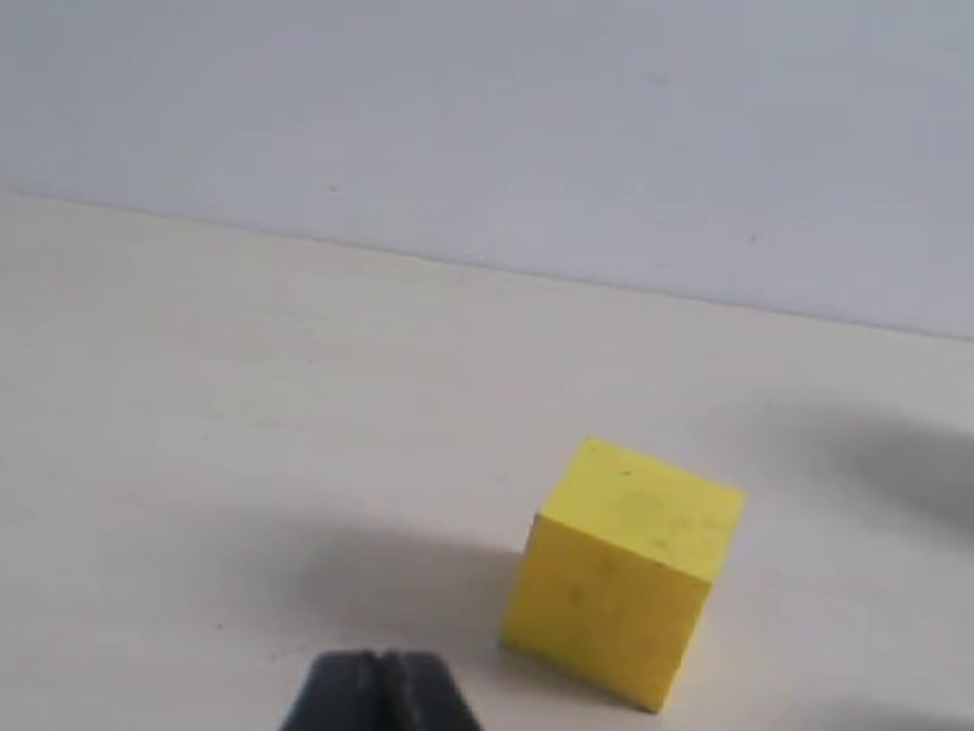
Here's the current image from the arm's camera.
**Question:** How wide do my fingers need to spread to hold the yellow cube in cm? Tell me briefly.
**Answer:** The yellow cube: about 5.8 centimeters.

